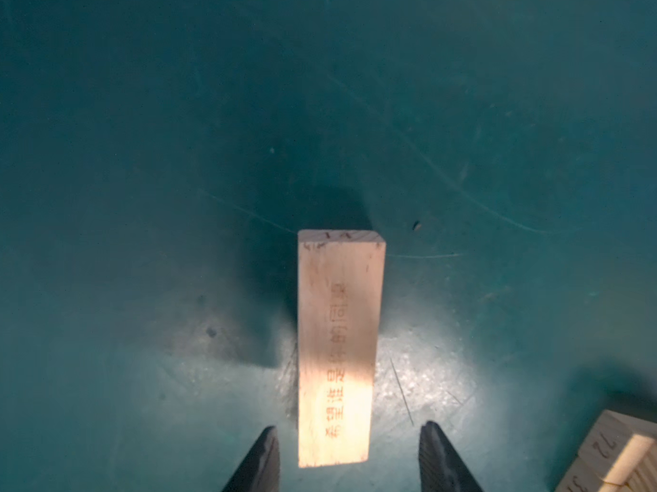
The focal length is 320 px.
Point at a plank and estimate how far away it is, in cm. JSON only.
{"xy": [340, 256], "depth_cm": 9.2}
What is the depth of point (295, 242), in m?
0.103
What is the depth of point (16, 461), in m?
0.109
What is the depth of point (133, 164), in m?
0.089
